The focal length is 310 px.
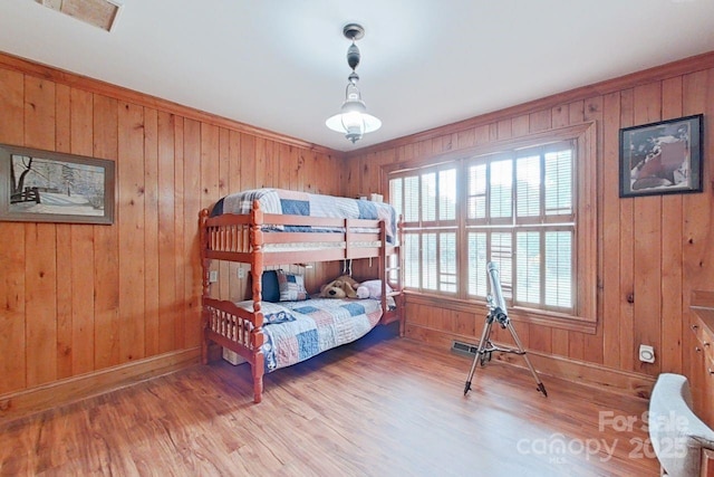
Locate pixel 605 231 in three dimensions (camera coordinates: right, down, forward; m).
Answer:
(2.03, -0.05, 2.54)

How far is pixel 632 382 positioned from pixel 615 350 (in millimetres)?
245

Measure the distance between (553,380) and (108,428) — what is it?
3447 millimetres

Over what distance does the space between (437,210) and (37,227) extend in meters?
3.58

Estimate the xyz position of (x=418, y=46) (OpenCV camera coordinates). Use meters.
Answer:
(0.40, -1.24, 2.00)

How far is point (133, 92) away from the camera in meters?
2.64

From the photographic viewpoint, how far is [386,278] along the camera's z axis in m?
3.81

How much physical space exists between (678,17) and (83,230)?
13.9ft

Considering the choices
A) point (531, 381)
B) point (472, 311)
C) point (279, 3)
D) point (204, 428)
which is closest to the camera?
point (279, 3)

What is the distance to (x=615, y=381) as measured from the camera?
2.50 m

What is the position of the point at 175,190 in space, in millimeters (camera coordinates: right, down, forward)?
(-1737, -460, 2982)

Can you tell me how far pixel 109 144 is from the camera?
2602mm

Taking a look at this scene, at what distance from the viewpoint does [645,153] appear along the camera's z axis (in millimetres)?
2350

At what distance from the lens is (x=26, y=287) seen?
225 cm

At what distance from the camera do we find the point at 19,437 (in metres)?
1.98

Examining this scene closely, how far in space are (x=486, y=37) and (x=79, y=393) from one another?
390 cm

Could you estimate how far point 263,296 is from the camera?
3512 mm

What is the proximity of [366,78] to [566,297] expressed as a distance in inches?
99.5

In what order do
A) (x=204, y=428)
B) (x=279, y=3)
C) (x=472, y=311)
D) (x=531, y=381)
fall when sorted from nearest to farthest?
(x=279, y=3), (x=204, y=428), (x=531, y=381), (x=472, y=311)

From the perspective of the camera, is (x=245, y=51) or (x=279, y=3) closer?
(x=279, y=3)

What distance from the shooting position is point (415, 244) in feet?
12.8

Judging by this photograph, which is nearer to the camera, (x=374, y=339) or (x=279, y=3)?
(x=279, y=3)
